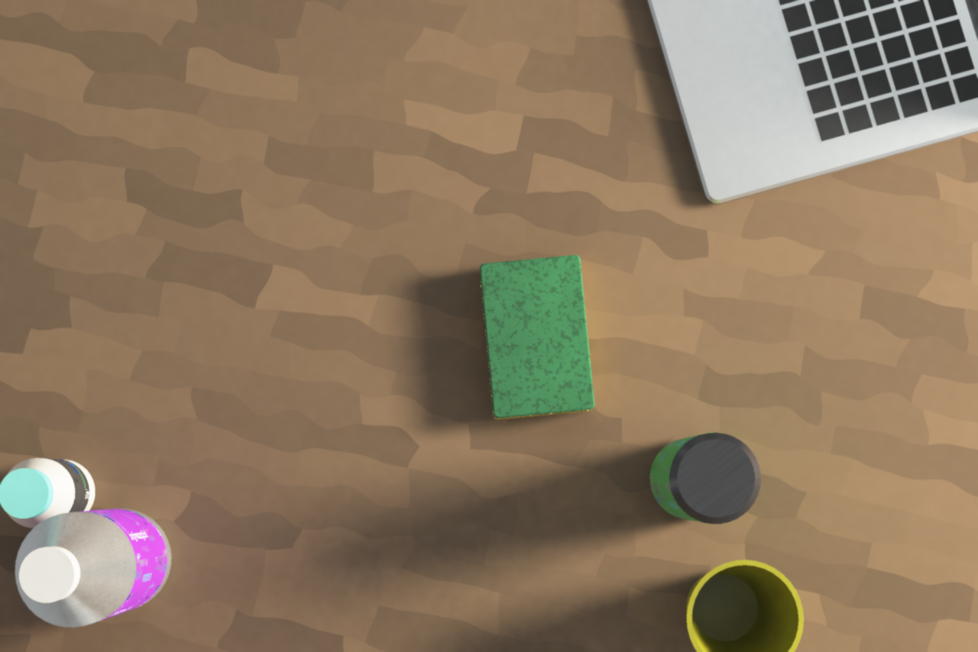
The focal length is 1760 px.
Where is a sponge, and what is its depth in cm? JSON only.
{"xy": [536, 337], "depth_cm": 113.0}
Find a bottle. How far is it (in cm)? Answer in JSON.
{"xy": [92, 565], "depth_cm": 98.3}
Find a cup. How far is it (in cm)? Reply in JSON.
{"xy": [744, 610], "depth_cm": 113.8}
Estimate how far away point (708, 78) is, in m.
1.160
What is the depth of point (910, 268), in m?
1.161
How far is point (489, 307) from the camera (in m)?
1.131
